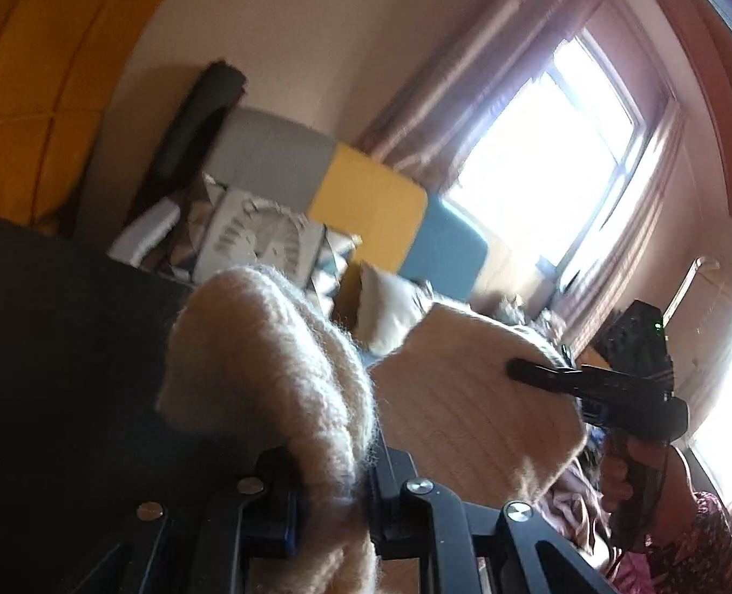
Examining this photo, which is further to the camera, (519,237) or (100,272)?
(519,237)

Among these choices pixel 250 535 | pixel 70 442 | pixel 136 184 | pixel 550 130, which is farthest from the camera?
pixel 550 130

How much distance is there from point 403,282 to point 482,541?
1.083 meters

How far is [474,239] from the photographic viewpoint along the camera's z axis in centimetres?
129.2

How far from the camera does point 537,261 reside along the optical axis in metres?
1.759

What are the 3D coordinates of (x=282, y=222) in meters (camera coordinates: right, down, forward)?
(-0.239, -0.220, 0.924)

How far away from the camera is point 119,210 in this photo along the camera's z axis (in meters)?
0.986

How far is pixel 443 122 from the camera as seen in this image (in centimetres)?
111.4

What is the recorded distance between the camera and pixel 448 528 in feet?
0.190

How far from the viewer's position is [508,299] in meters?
1.755

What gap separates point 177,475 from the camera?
0.253 metres

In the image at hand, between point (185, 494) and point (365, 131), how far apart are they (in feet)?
4.206

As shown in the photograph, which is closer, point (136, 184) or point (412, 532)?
point (412, 532)

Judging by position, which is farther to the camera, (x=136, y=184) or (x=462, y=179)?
(x=462, y=179)

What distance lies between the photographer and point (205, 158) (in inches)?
34.29

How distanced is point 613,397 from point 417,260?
1034 millimetres

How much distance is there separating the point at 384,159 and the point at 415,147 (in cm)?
13.2

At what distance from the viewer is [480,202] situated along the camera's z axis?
1.554 meters

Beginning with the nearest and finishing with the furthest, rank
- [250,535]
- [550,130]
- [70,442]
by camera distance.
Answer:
[250,535]
[70,442]
[550,130]

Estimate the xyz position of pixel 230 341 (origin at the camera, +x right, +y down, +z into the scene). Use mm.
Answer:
(-43, 14, 99)

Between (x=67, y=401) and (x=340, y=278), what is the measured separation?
867mm

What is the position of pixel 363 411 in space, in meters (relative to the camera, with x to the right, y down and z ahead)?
(0.000, 0.036, 0.100)

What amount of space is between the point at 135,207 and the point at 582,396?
120.1 cm
